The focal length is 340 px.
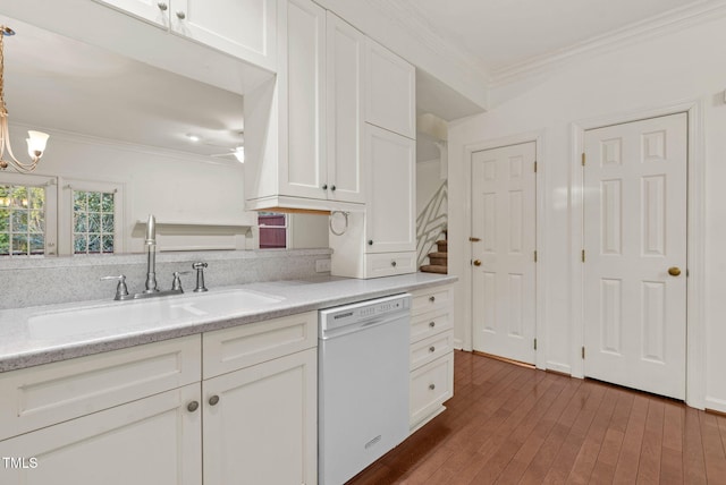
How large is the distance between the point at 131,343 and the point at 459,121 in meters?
3.43

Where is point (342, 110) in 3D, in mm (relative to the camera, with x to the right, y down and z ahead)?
(-124, -783, 2006)

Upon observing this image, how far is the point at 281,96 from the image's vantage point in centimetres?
171

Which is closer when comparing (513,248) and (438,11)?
(438,11)

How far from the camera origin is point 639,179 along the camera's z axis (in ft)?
8.30

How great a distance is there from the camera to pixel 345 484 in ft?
5.46

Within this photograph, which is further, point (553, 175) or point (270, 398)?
point (553, 175)

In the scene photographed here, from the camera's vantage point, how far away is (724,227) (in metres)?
2.23

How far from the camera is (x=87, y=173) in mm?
1542

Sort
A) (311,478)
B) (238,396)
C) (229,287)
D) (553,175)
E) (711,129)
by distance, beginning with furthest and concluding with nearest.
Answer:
(553,175) → (711,129) → (229,287) → (311,478) → (238,396)

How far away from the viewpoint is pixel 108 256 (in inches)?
60.7

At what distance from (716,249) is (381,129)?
2381 millimetres

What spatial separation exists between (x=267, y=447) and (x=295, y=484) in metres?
0.24

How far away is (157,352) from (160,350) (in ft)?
0.03

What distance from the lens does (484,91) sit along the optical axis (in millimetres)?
3303

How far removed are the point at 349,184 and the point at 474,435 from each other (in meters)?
1.69

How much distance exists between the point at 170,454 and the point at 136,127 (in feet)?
4.82

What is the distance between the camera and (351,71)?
6.71ft

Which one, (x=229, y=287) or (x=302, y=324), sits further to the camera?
(x=229, y=287)

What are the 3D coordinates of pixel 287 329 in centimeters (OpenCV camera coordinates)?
(-30, 35, 136)

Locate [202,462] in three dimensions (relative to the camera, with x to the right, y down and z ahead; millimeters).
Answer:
(-532, 731, 1122)

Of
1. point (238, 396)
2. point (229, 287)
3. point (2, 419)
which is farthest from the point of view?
point (229, 287)

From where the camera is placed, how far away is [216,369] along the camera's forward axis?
1150mm
